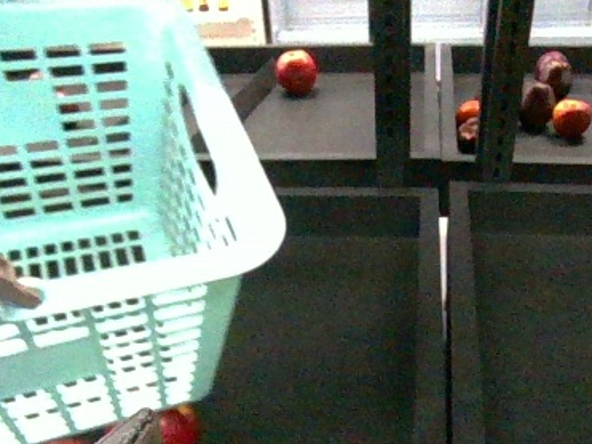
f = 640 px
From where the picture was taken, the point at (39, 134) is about 53.5cm away.
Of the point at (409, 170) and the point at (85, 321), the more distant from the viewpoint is the point at (409, 170).
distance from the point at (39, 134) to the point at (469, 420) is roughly 42.5cm
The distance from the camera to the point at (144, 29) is 50.5cm.
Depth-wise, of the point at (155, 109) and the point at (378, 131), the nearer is the point at (155, 109).
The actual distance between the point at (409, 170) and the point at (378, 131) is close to 9.6cm.
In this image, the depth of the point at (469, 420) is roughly 52.8cm.
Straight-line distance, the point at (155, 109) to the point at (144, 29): 6.4cm.
